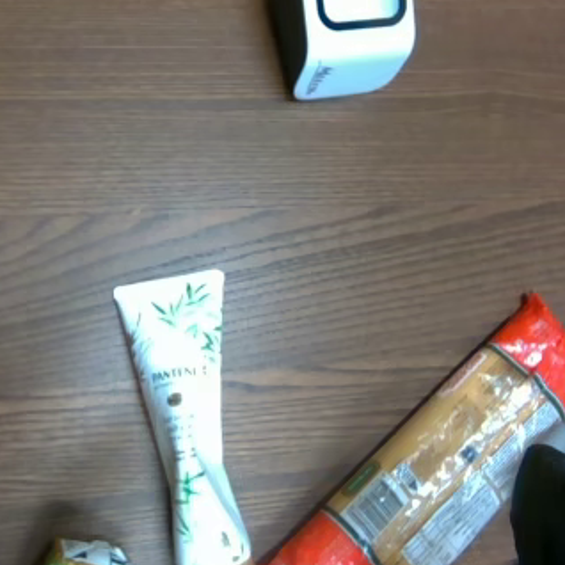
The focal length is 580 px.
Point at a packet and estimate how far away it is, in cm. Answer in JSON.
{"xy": [388, 532], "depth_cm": 40.1}
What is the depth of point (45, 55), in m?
0.43
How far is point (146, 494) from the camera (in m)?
0.38
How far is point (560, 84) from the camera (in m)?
0.52
